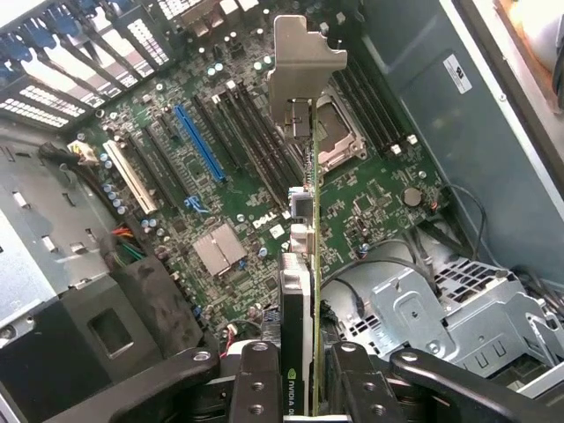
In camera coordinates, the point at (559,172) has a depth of 23.2 cm.
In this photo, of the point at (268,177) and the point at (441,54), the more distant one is the point at (268,177).
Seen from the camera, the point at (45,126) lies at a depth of 33.8 cm.
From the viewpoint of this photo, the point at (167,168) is 37.3 cm away.
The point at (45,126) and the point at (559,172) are 43.7 cm apart.
